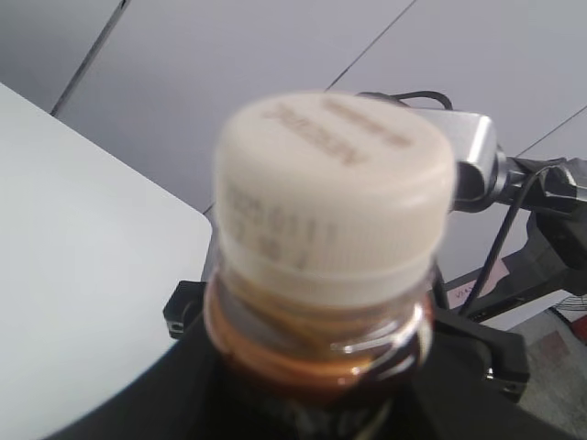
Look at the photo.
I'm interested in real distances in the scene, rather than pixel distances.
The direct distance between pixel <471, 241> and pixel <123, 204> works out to 738 millimeters.
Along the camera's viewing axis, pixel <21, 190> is 533 millimeters out.
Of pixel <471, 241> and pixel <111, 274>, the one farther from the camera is pixel <471, 241>.
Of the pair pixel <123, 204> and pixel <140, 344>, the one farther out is pixel <123, 204>.
